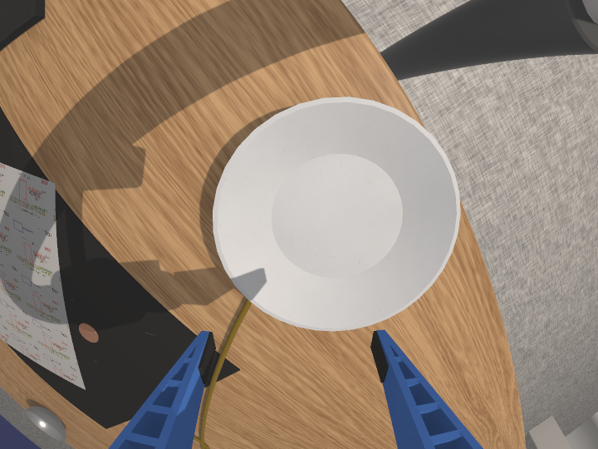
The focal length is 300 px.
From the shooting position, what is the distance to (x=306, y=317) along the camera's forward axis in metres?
0.211

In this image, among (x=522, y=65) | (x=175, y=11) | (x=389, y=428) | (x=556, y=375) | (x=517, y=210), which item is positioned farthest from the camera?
(x=556, y=375)

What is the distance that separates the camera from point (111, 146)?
0.183m

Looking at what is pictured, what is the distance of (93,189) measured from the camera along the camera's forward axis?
7.67 inches

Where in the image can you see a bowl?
(50,419)

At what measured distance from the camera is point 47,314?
246 millimetres

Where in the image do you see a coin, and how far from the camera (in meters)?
(88, 333), 0.249 meters

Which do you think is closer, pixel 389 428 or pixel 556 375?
pixel 389 428

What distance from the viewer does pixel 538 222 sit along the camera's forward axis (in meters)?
0.900

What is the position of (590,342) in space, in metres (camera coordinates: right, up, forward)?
(1.956, -0.787, 1.222)

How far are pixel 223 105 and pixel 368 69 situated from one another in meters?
0.093

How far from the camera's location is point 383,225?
7.93 inches

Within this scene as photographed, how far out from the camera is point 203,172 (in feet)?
0.629

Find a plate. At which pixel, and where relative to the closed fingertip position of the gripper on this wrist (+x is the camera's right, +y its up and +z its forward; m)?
(336, 214), offset (0.027, 0.055, 0.081)

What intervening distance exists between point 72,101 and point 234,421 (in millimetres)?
366

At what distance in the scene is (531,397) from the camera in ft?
4.539

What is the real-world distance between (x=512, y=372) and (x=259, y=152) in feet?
1.266

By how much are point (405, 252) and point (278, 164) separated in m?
0.107

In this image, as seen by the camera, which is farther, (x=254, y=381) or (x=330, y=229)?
(x=254, y=381)

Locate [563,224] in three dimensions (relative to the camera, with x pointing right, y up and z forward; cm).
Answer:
(108.9, 0.2, 90.2)
